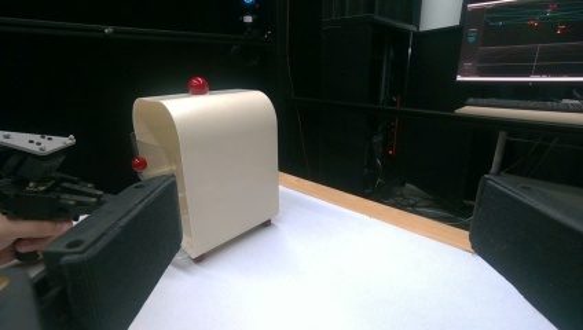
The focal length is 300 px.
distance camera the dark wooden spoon not found
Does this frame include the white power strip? no
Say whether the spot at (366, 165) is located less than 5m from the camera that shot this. yes
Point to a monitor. (523, 41)
